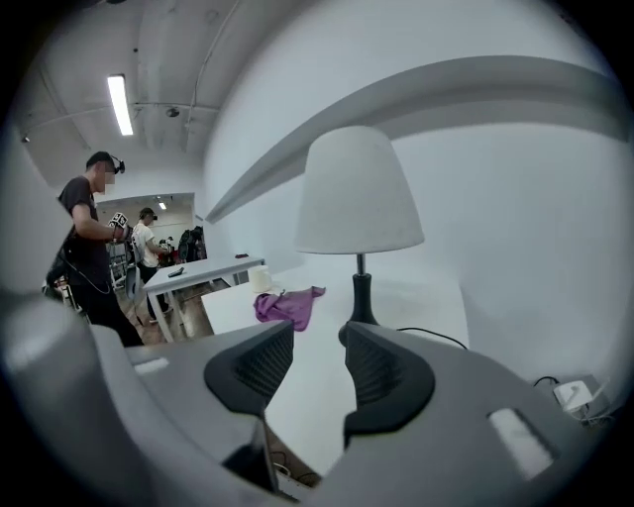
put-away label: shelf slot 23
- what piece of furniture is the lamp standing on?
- the lamp is standing on a white table.
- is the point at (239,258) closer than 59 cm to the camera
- No.
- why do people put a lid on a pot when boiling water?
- the lid traps heat so the water boils faster.
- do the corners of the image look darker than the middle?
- yes, the corners fade to black around the round wide-angle view.
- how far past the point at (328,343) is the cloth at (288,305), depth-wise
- 12.3 cm.
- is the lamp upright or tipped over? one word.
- upright
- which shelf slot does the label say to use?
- shelf slot 23
